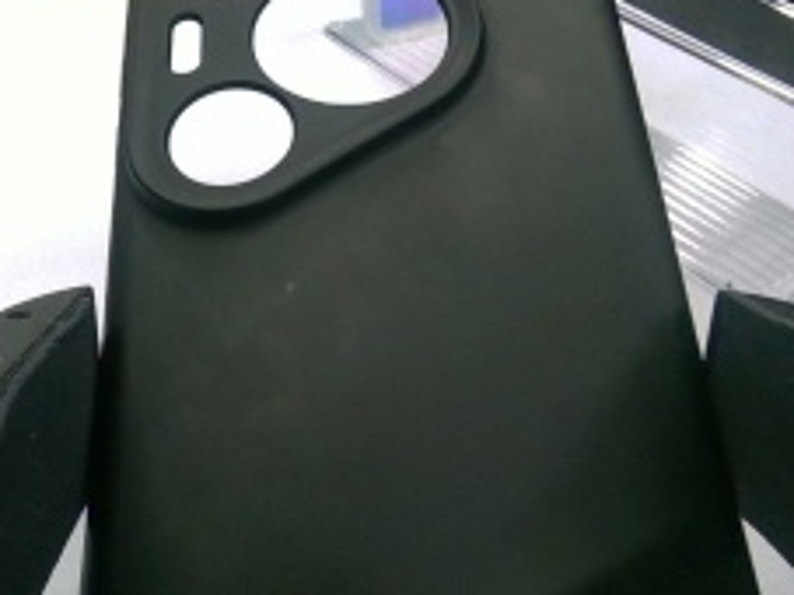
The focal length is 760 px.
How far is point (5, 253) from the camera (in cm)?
22.6
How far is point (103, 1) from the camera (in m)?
0.363
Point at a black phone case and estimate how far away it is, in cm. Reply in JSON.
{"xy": [417, 551], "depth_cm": 8.5}
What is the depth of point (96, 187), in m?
0.257
